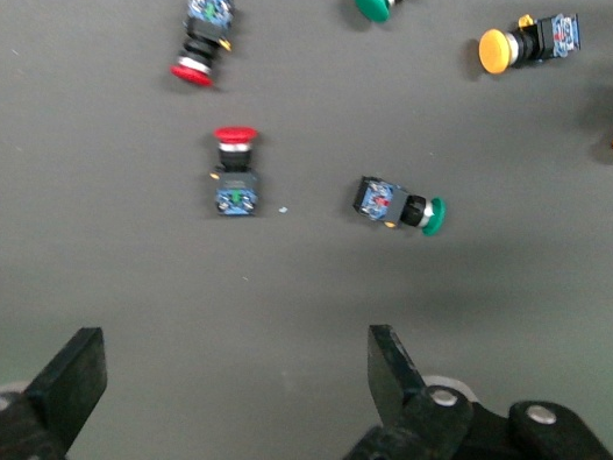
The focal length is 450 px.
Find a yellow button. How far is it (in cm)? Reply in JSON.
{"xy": [493, 43], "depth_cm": 40.0}
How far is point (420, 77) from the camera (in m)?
0.423
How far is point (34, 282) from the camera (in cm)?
44.1
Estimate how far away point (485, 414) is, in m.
0.107
